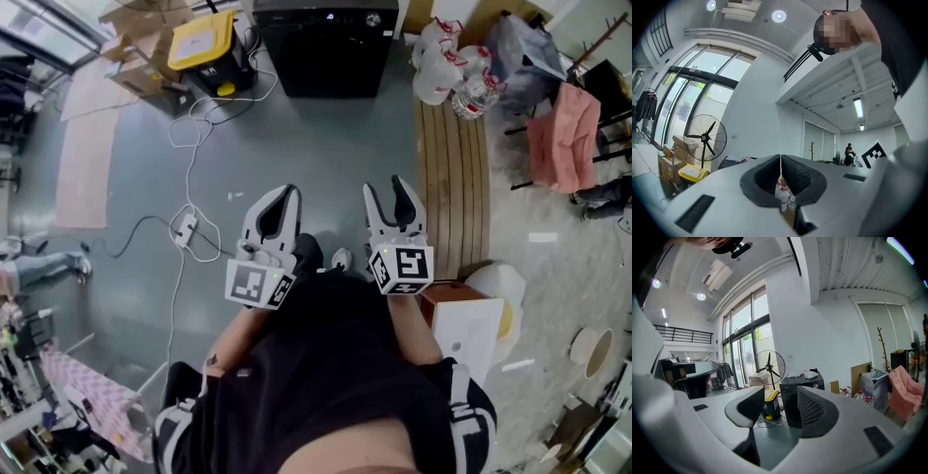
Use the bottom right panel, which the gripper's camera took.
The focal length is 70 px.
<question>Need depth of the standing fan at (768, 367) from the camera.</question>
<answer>1.71 m</answer>
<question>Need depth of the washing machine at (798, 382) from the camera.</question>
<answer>0.95 m</answer>
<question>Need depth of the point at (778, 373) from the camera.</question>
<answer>1.82 m</answer>
